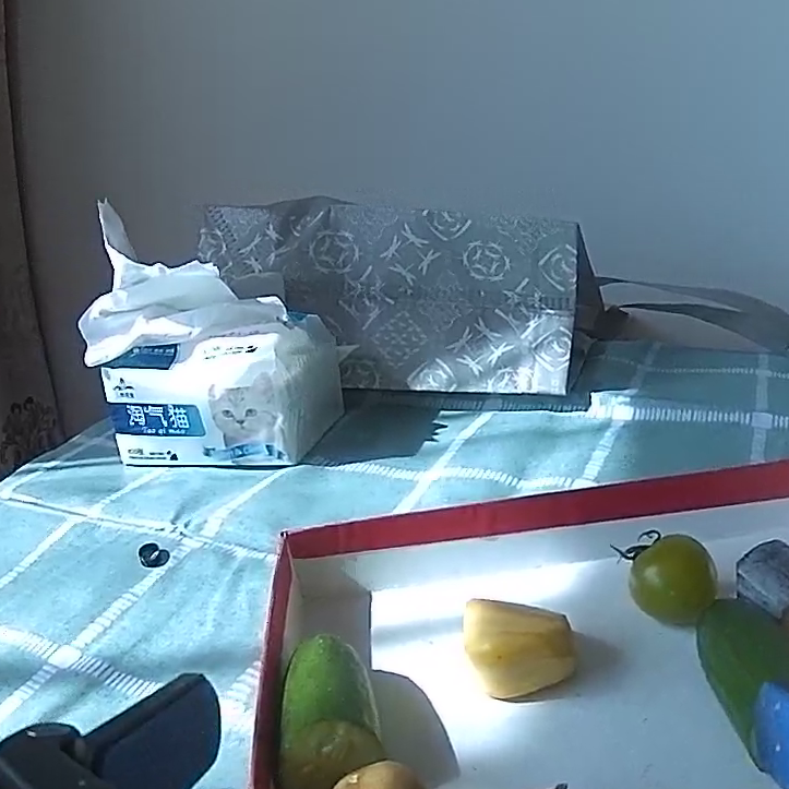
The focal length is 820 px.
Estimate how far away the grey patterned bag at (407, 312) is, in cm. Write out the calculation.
Real size ≈ 12.4 cm
Opposite edges: (400, 389), (417, 210)
Apparent size = √((417 − 400)² + (389 − 210)²) = 180 px
Distance = focal length × real size / apparent size = 820 × 12.4 / 180 = 56.5 cm
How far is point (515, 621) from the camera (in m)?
0.282
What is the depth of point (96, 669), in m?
0.312
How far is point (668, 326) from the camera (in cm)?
63.6
